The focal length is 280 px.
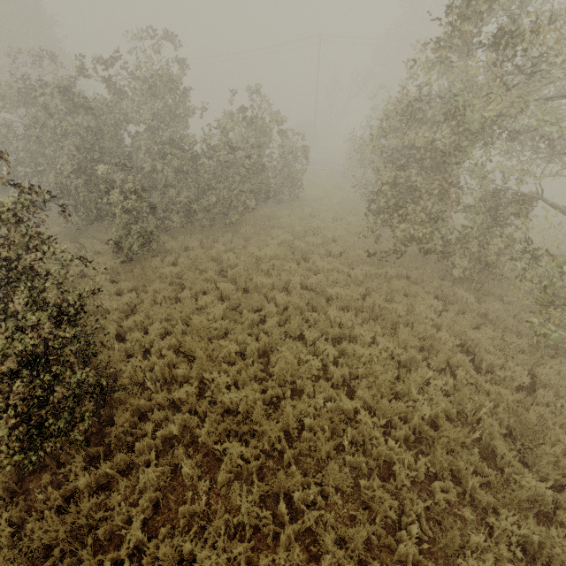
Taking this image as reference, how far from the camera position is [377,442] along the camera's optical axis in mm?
4879

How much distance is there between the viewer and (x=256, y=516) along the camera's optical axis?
416cm

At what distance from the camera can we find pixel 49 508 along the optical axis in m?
4.16

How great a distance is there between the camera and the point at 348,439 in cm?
496

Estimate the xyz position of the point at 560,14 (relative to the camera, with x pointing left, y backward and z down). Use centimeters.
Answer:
(-670, -684, -649)

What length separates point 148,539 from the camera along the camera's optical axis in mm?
3939

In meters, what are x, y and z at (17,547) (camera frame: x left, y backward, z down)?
(3.28, -3.49, 3.26)

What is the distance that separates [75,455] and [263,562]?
3.23 metres

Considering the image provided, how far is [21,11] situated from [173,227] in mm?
31188

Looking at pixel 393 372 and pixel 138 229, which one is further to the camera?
pixel 138 229

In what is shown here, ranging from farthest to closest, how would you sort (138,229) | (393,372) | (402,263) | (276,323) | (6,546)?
(402,263) → (138,229) → (276,323) → (393,372) → (6,546)

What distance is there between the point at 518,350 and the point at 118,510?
850 centimetres

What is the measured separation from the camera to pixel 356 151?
14.8m

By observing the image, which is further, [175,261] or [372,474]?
[175,261]

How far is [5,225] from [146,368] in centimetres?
354

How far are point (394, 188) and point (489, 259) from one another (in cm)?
346

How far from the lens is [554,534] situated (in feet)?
11.5

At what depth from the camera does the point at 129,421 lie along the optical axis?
5203mm

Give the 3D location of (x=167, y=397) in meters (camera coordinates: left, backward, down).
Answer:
(2.39, -5.87, 2.38)

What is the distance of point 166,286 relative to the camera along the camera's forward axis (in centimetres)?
884

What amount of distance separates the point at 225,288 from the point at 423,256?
22.5ft

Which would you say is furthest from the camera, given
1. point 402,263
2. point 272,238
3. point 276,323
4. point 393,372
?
point 272,238

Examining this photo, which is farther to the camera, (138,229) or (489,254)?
(138,229)
